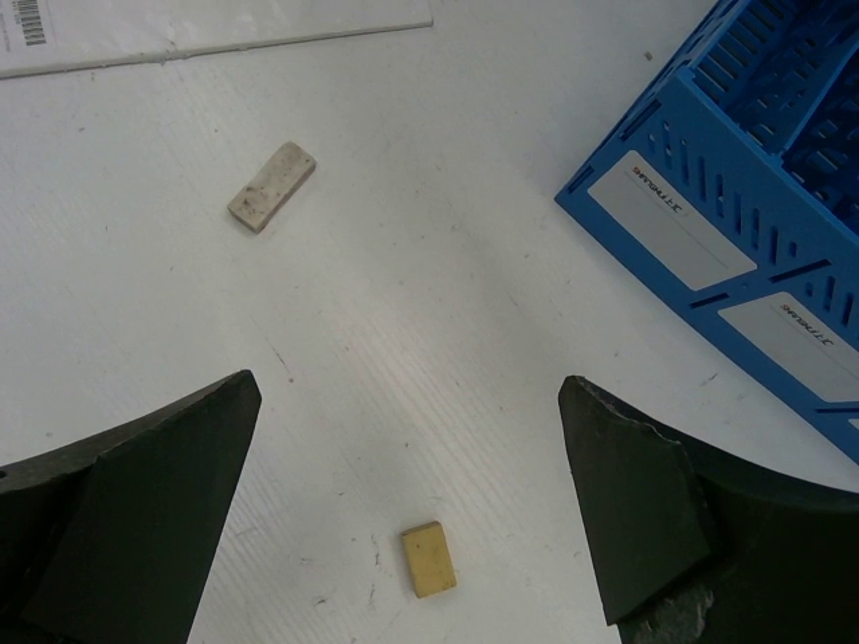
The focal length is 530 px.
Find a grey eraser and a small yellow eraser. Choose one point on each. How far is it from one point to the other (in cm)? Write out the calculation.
Grey eraser: pixel (271, 185), depth ≈ 29.4 cm
Small yellow eraser: pixel (427, 558), depth ≈ 27.1 cm
Offset in the image plane ≈ 21.8 cm
Depth offset = 29.4 − 27.1 = 2.3 cm
Total distance = √(offset in the image plane² + depth offset²) = √(21.8² + 2.3²) = 21.9 cm
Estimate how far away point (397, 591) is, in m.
0.278
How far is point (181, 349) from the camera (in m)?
0.281
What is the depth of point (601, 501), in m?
0.117
